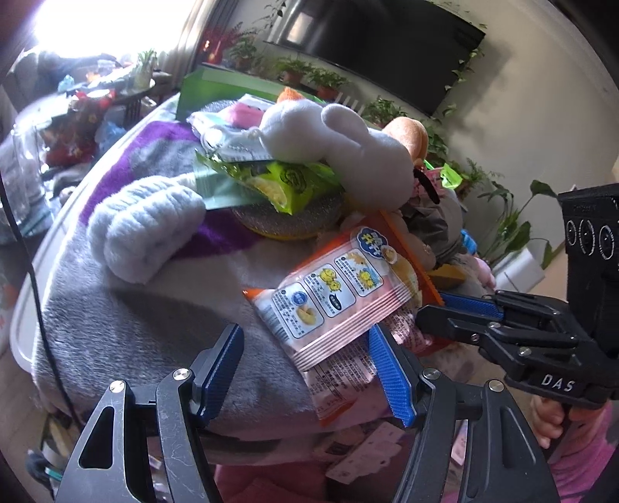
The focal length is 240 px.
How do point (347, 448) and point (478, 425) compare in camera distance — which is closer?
point (478, 425)

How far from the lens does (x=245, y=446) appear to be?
16.1 cm

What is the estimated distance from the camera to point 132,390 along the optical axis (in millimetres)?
61

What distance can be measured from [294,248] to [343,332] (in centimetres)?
9.7

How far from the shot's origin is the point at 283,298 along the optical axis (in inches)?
5.02

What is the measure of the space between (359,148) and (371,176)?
22 millimetres

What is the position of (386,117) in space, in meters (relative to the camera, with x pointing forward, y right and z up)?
(1.304, 0.524, 0.973)

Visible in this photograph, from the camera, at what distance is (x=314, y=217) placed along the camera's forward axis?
0.18 meters

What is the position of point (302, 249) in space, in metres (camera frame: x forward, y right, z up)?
(0.199, -0.004, 0.012)

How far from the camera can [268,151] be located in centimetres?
15.0

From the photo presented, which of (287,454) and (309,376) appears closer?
(309,376)

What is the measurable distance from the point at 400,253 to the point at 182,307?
0.463 feet

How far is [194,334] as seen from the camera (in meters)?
0.12

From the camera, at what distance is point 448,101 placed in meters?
1.17

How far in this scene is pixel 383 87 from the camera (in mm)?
1308

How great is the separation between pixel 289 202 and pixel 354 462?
268mm

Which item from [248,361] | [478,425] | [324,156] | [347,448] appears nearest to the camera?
[478,425]
